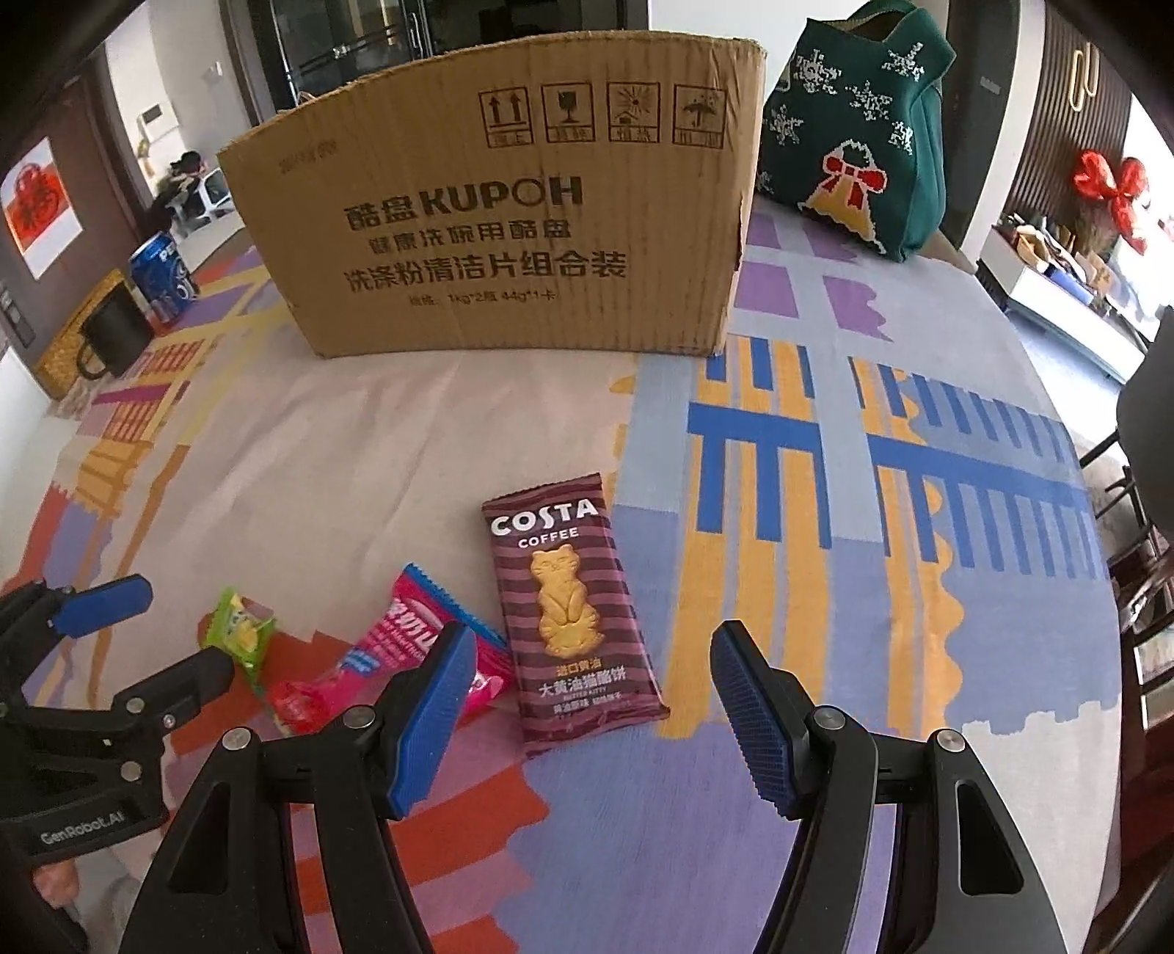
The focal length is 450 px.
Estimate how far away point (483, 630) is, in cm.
14.2
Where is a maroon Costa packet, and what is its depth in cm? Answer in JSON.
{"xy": [577, 643], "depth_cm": 13.5}
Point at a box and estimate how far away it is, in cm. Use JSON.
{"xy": [560, 190], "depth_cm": 13.4}
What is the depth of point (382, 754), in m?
0.06
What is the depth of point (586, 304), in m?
0.18
